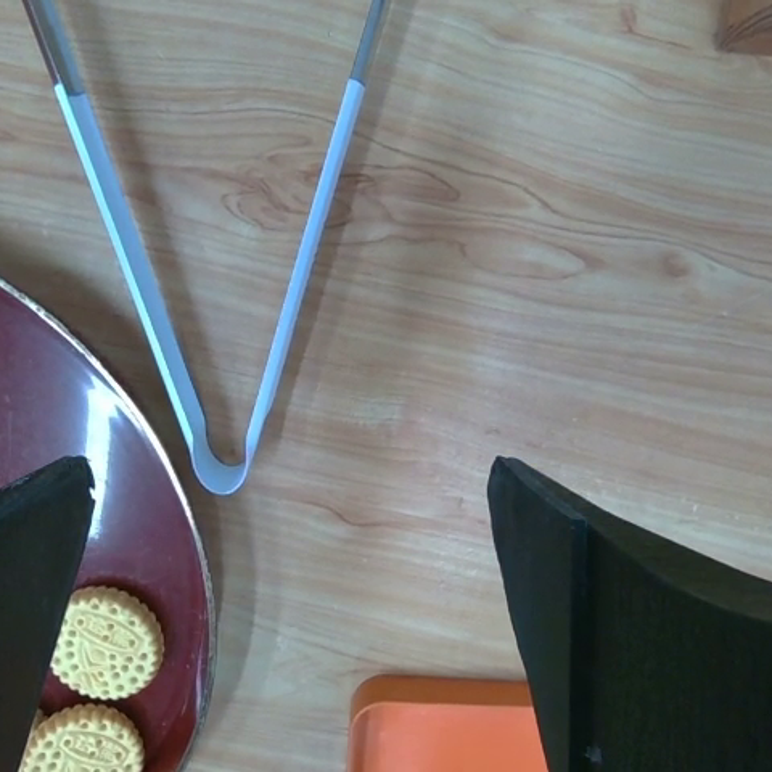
Which sideways direction, right or left, would bring the gripper nearer to the golden cookie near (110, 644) as the camera sees it? left
If the golden cookie were slid straight up to the top edge of the photo, would it still be in the right half? no
